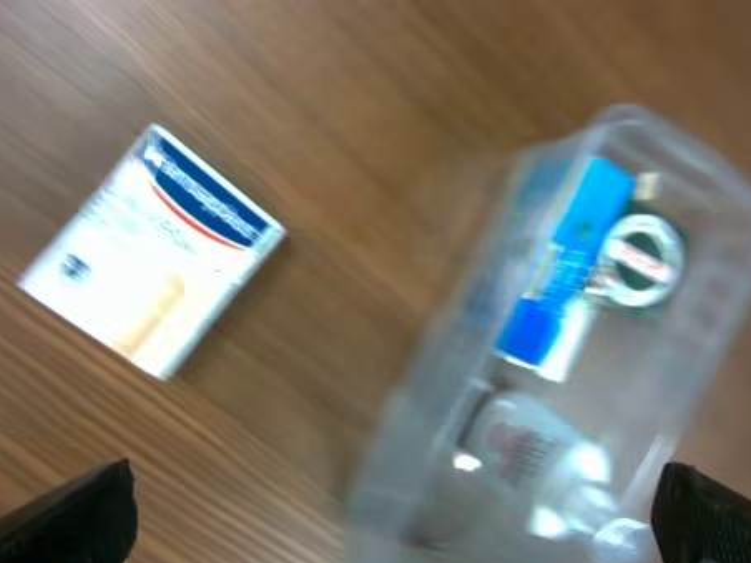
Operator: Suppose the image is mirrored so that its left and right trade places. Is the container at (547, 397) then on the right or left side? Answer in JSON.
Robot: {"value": "left"}
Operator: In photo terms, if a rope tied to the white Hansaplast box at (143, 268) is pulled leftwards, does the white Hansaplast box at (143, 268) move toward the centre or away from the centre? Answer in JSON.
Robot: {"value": "away from the centre"}
